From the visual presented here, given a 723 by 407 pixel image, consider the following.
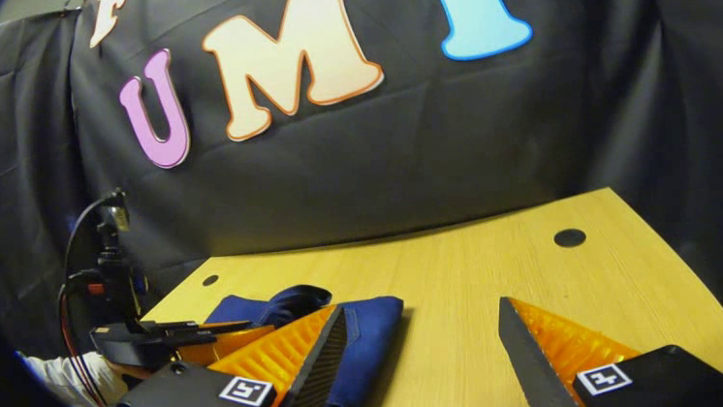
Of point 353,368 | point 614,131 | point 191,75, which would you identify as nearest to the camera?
point 353,368

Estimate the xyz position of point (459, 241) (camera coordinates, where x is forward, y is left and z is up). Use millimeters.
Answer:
(562, -183, -85)

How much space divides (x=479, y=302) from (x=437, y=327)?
71 mm

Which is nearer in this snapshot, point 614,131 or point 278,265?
point 614,131

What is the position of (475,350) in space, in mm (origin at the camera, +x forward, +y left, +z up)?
(319, -126, -206)

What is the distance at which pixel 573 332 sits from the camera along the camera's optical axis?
0.096 meters

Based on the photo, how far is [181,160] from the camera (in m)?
0.687

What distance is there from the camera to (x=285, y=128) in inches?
23.26

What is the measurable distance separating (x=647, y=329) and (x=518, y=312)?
0.874 ft

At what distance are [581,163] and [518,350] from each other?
576 mm

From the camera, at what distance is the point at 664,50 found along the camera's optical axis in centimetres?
34.2

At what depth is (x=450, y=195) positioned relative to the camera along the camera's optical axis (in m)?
0.591

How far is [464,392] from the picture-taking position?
265 millimetres

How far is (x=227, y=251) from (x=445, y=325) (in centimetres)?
68.0

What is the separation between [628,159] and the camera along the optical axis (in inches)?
18.98

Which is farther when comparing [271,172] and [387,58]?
[271,172]

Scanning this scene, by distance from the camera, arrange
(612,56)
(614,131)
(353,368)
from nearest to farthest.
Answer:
(353,368) → (612,56) → (614,131)

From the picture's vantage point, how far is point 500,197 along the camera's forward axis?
1.884 ft

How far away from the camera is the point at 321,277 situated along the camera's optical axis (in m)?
0.615

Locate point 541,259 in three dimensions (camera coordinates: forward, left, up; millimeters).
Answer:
(421, -276, -107)

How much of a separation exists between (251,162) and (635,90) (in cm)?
85.0

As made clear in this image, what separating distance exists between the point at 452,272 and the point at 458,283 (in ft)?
0.114

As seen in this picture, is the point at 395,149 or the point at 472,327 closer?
the point at 472,327
